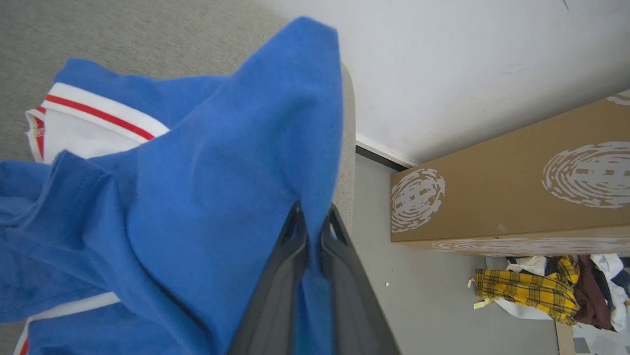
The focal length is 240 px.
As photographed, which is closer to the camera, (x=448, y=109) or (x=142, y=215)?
(x=142, y=215)

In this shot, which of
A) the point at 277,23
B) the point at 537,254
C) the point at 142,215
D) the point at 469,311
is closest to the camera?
the point at 142,215

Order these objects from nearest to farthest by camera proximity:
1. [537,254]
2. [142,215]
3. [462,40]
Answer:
[142,215]
[462,40]
[537,254]

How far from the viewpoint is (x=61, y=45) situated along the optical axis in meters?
0.18

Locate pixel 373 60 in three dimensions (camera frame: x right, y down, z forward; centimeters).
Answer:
(12.4, -24.0, 50.0)

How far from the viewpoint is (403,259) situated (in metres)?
0.80

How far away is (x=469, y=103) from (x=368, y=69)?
273mm

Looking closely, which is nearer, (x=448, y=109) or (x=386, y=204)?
(x=448, y=109)

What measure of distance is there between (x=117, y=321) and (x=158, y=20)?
0.27 m

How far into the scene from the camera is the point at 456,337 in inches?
32.32

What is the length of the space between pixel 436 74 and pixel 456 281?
2.527 ft

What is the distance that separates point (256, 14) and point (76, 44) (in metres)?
0.21

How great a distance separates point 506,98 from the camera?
550 mm

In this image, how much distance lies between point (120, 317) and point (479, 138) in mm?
843

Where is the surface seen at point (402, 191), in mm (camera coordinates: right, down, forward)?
(295, 49, 800)

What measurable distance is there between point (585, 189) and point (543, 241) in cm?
18.3

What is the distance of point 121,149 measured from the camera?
16.0 centimetres

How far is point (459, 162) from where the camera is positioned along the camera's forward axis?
2.180 ft

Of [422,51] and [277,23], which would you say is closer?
[277,23]

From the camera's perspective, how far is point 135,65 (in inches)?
8.32

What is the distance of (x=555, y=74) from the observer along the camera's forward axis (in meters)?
0.47

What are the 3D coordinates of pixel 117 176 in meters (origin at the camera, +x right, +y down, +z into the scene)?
(-0.119, 0.000, 0.143)

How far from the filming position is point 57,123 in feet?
0.49
